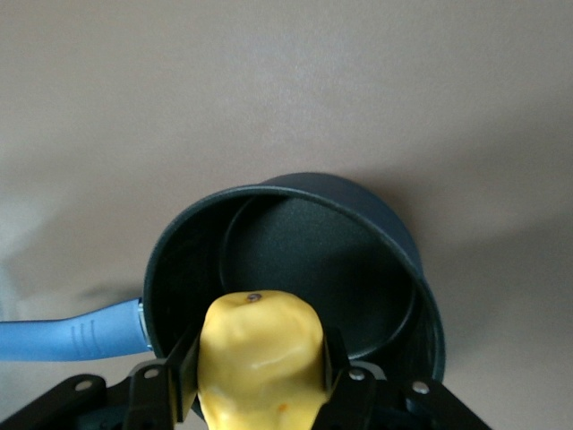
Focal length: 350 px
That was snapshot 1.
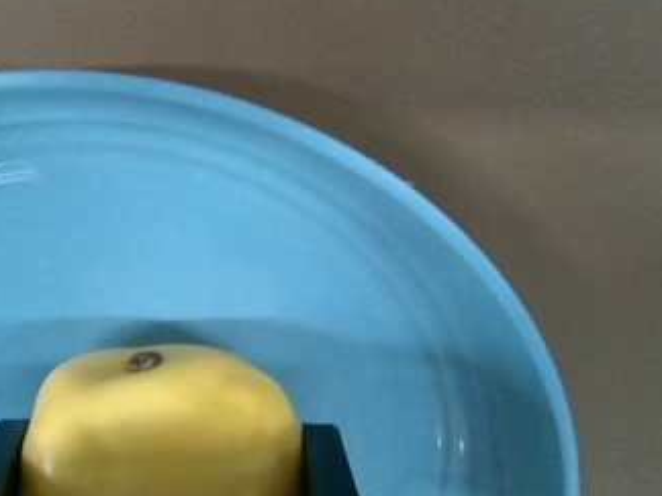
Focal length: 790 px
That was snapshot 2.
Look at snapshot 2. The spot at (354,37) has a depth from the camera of 14.6 cm.
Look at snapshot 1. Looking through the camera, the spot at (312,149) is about 23.9 cm away.
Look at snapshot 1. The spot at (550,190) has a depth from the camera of 20.1 cm.
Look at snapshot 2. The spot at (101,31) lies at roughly 14.1 cm from the camera.
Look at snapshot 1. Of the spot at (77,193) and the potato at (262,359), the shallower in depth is the potato at (262,359).
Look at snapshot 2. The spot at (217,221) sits 15.5 cm from the camera.
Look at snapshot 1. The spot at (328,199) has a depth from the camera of 15.9 cm.
